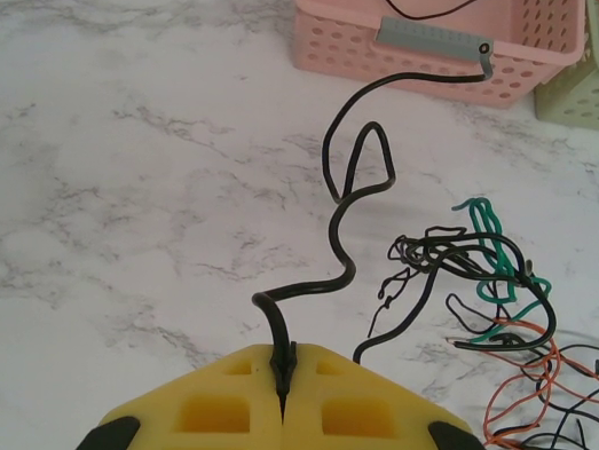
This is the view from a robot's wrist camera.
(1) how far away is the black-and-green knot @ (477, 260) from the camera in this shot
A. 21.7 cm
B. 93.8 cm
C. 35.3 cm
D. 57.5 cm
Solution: C
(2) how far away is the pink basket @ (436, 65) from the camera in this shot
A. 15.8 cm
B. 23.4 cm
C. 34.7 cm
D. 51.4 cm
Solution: C
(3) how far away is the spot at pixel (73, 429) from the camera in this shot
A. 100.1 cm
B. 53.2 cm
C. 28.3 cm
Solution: C
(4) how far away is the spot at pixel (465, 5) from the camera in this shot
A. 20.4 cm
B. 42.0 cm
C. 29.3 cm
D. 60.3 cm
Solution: B
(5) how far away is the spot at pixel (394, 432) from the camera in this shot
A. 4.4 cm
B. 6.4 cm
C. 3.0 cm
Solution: B
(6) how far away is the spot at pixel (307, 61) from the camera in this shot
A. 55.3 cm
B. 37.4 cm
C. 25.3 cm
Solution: B
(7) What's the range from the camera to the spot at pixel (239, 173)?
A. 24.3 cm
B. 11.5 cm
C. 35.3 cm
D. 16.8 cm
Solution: C
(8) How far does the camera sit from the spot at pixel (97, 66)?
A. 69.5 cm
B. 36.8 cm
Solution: B
